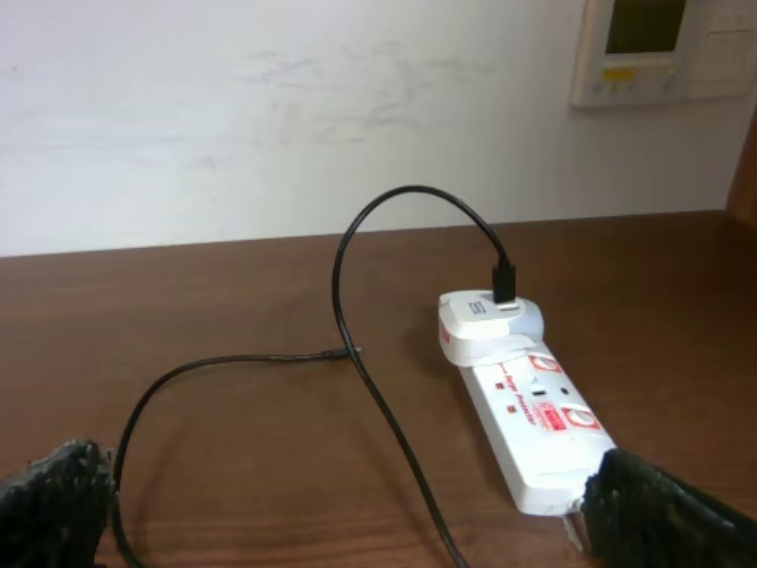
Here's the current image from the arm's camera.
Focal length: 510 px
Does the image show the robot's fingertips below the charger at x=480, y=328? Yes.
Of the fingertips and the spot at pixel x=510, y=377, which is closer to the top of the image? The spot at pixel x=510, y=377.
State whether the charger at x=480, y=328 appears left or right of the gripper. right
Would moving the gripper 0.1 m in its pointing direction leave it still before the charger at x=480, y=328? Yes.
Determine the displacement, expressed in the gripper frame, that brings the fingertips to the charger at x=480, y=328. 0.086 m right, 0.105 m down, 0.237 m forward.
